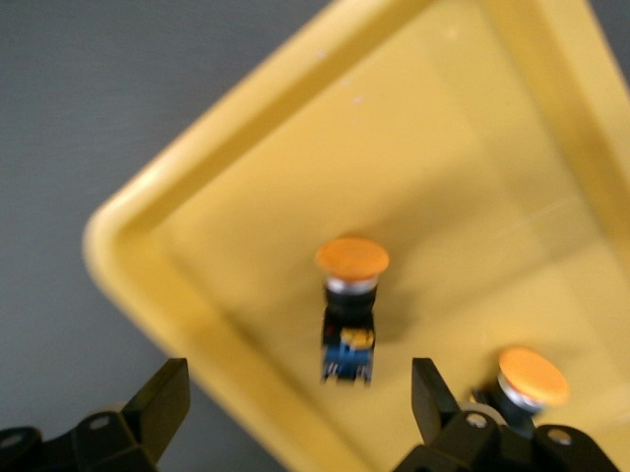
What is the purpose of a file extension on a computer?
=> It indicates the format of a file, which helps the system choose a program to open it.
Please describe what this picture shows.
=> Two push-button components with orange caps lie in a yellow tray on a dark grey surface, with black gripper fingers visible at the bottom edge.
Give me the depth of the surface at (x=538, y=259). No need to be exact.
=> 22 cm
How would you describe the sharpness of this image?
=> Somewhat blurry
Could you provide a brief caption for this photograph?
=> Orange push buttons in a yellow tray
